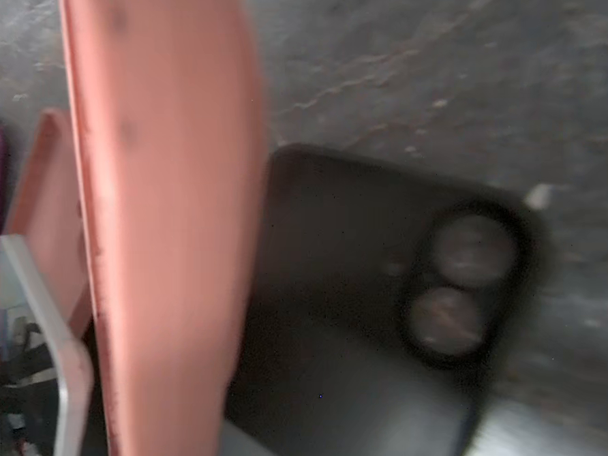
Operator: Estimate the camera's range to point [377, 333].
A) 9.5 cm B) 20.6 cm C) 14.0 cm D) 6.5 cm
Robot: C) 14.0 cm
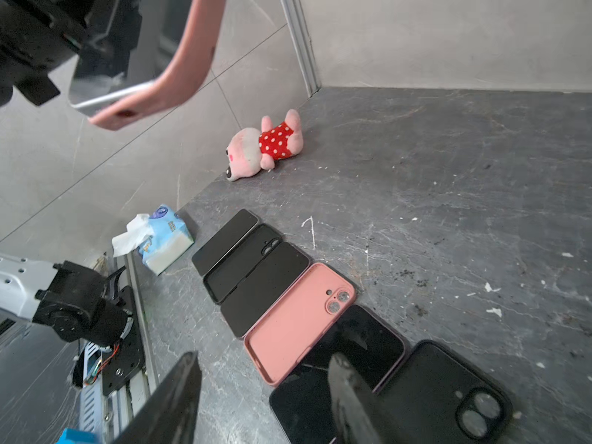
Operator: Estimate the camera's range to point [295, 333].
A) 31.6 cm B) 21.3 cm C) 46.9 cm
Robot: A) 31.6 cm
